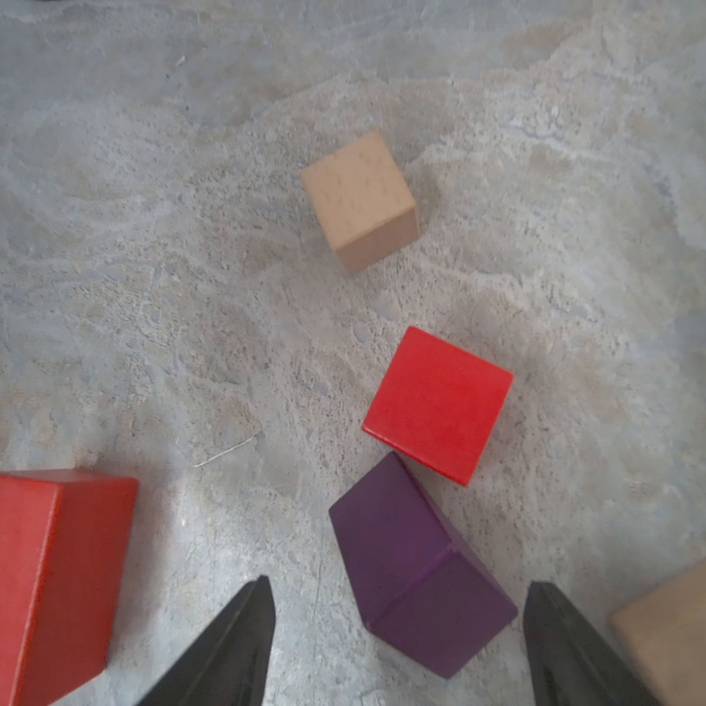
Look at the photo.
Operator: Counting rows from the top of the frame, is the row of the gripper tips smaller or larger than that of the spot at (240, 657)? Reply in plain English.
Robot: The row number is smaller for the gripper tips.
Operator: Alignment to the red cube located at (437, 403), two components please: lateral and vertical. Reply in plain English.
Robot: It needs 0.8 cm right and 3.3 cm up.
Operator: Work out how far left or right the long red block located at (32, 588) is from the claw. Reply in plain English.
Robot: Something like 10.3 cm left.
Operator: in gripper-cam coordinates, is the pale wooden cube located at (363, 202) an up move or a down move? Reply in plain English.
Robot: That's a move up.
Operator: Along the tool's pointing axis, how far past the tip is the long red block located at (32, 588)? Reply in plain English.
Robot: 0.8 cm forward.
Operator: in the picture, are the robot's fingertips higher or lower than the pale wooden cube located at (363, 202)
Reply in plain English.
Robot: The robot's fingertips are lower in the picture.
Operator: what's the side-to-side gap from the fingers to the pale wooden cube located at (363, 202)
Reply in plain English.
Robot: My estimate is 1.3 cm left.
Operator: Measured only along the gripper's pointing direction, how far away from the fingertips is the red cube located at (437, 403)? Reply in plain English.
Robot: Around 2.5 cm forward.
